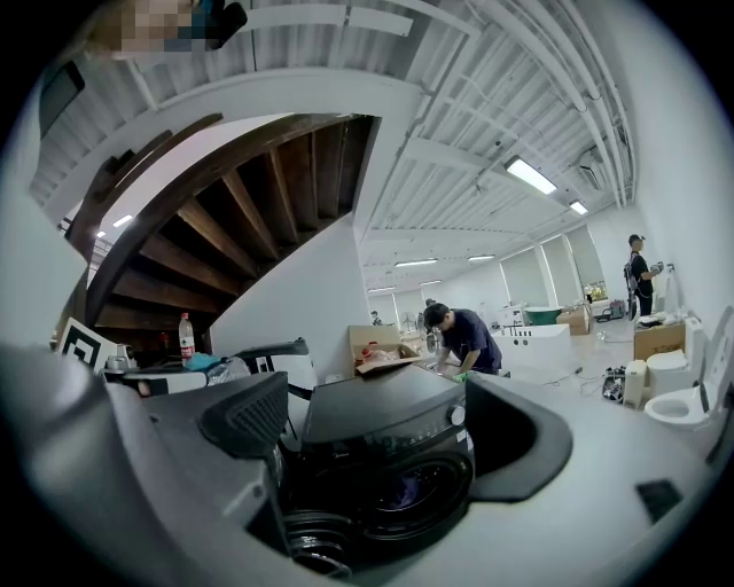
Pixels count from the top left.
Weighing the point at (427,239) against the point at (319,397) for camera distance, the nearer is the point at (319,397).
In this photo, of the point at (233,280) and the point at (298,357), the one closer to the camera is the point at (298,357).
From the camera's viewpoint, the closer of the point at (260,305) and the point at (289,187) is the point at (289,187).
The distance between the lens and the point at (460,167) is 140 cm.
